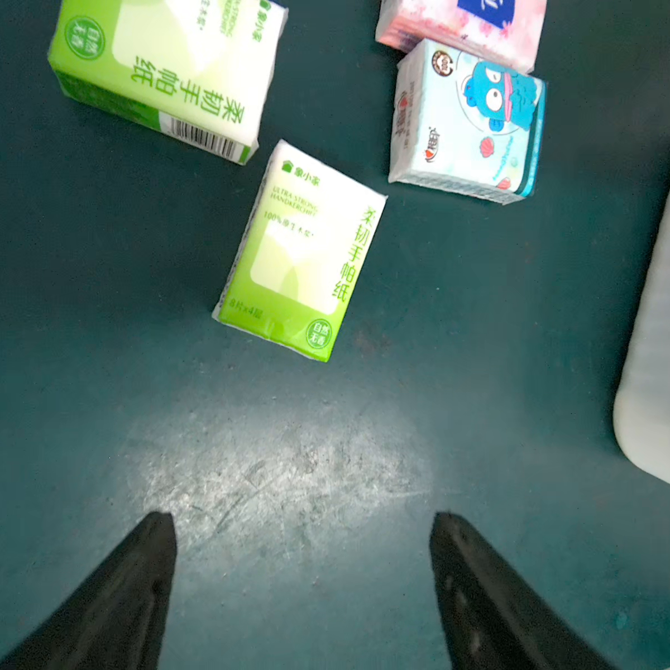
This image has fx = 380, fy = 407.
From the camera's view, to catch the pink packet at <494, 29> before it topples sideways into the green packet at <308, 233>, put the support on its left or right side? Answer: Left.
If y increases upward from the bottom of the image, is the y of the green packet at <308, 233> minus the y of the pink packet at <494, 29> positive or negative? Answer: Negative.
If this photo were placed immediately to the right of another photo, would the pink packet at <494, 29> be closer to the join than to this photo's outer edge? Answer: No.
